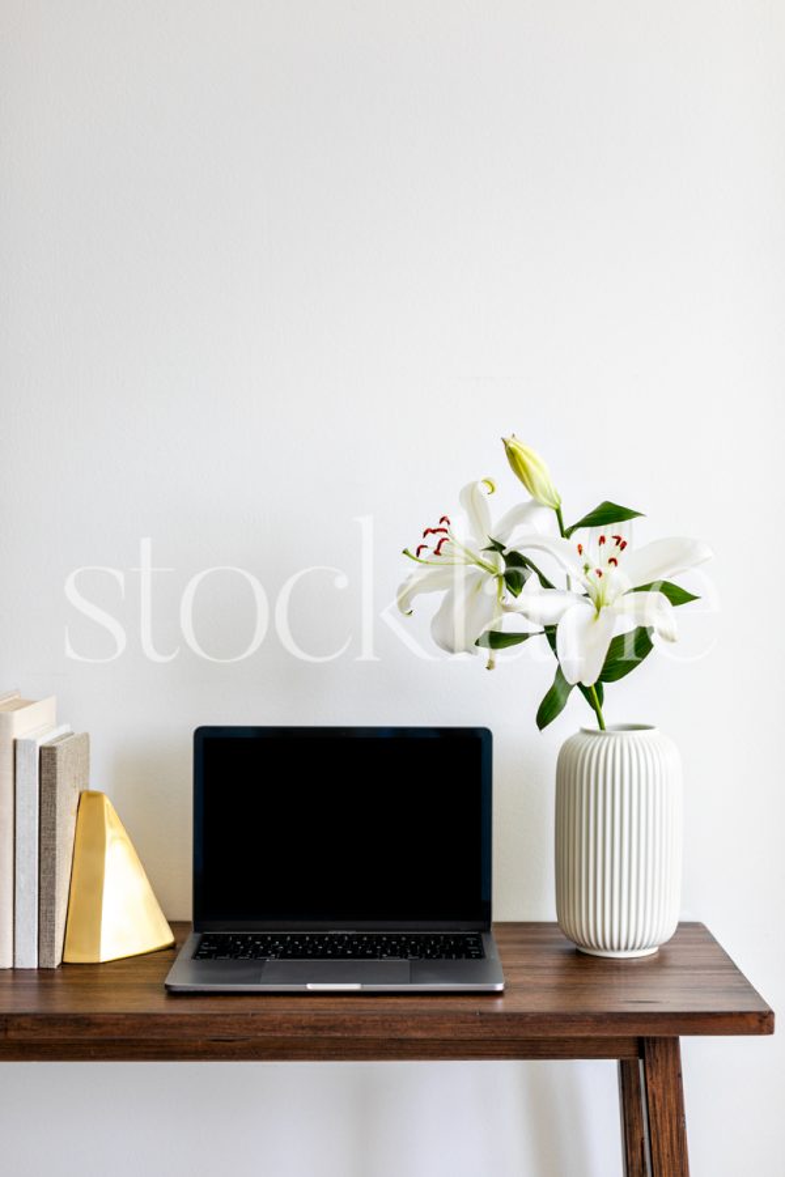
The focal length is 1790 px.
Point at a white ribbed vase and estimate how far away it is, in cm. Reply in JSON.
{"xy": [619, 838], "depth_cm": 172.6}
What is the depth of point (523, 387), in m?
1.894
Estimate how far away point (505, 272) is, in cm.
189.2
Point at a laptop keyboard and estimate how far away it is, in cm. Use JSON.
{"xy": [340, 946], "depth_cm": 174.1}
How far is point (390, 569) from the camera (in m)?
1.898
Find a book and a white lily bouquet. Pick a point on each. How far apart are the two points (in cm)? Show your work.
Book: pixel (29, 846), depth ≈ 173.3 cm
White lily bouquet: pixel (550, 610), depth ≈ 167.9 cm
Difference in the image plane ≈ 55.0 cm
Depth difference = 173.3 − 167.9 = 5.4 cm
Total distance = √(difference in the image plane² + depth difference²) = √(55.0² + 5.4²) = 55.3 cm
